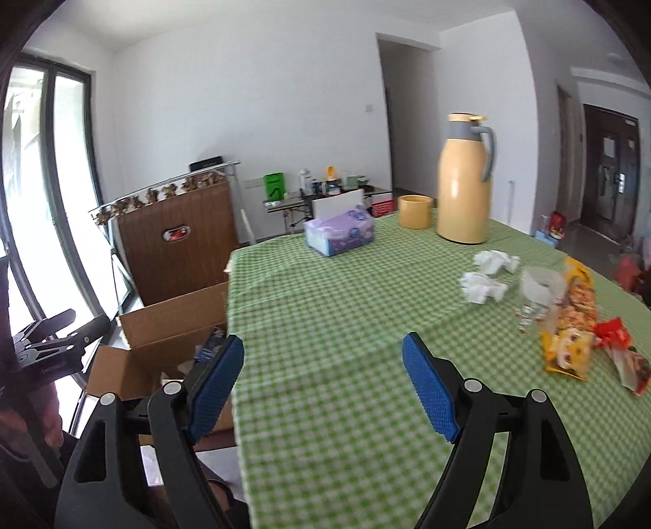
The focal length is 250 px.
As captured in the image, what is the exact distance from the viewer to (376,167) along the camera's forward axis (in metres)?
2.664

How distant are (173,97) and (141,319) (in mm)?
2368

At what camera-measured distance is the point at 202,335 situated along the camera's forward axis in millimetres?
487

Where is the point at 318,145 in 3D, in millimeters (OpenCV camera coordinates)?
(-56, -1270, 2363)

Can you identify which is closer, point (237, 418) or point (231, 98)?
point (237, 418)

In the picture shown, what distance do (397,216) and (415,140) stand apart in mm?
3503

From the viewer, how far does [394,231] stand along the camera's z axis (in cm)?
63.3

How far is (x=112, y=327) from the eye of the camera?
58.11 inches

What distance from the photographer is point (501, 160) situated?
211.8 centimetres

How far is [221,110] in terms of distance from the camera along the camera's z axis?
6.210 feet

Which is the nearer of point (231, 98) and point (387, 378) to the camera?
point (387, 378)

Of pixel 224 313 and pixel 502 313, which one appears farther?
pixel 224 313

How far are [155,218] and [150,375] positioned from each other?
0.458m

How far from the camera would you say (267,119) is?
2.085 m

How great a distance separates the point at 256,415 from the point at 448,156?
0.604m

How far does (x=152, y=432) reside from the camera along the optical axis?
0.047 metres

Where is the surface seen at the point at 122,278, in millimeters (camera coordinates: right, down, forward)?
(-1944, 93, 1840)
